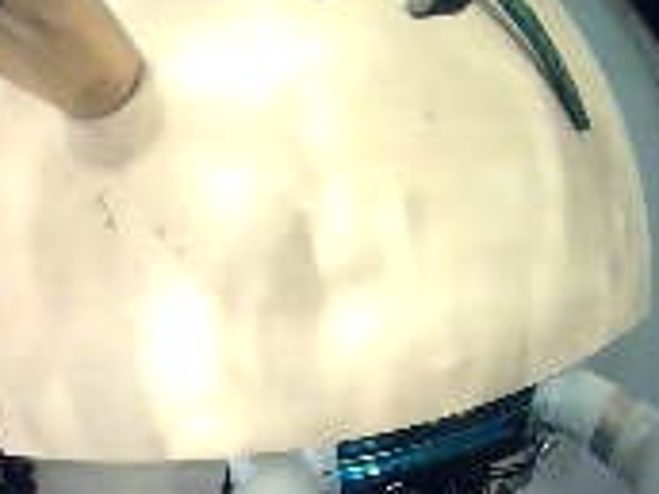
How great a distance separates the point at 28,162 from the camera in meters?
0.197

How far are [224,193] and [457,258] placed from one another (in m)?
0.235

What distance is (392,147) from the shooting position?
288 mm

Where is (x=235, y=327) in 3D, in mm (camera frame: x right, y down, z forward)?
(-83, 73, 248)

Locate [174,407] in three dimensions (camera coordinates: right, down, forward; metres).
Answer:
(-0.149, 0.164, 0.230)

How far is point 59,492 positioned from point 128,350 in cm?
168.2

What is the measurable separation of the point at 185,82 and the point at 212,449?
386 millimetres

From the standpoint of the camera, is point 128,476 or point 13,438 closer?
point 13,438

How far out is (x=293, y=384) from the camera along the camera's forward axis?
260 mm

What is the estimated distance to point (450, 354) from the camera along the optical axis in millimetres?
299

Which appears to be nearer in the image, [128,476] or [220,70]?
[220,70]

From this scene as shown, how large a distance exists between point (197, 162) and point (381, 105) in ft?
0.606

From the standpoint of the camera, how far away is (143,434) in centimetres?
21.9

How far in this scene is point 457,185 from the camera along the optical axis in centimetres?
30.4

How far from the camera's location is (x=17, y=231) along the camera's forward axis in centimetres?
19.0

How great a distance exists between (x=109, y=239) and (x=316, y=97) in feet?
0.789

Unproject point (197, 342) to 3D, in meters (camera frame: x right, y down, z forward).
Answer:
(-0.120, 0.089, 0.239)

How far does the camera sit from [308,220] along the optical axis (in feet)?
0.873

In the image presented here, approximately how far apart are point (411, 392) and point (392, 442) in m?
0.113

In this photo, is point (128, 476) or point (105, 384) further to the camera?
point (128, 476)

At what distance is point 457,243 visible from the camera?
30.2cm
